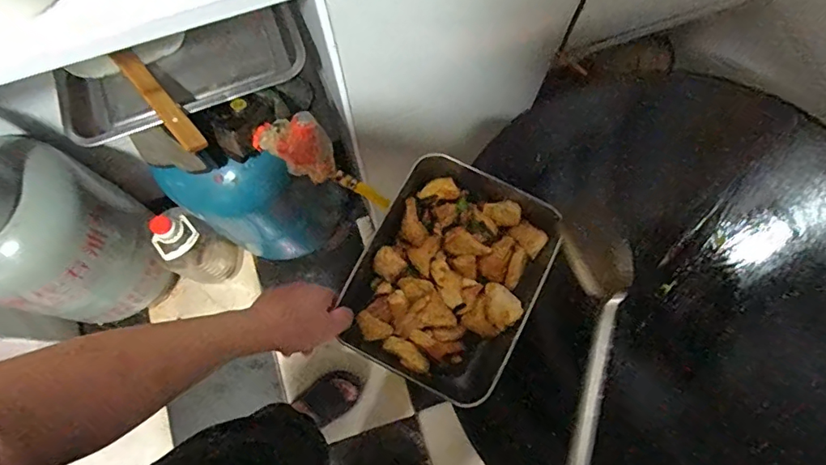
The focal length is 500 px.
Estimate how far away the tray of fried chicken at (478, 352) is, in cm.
58.8
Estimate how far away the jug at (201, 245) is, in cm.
120.7
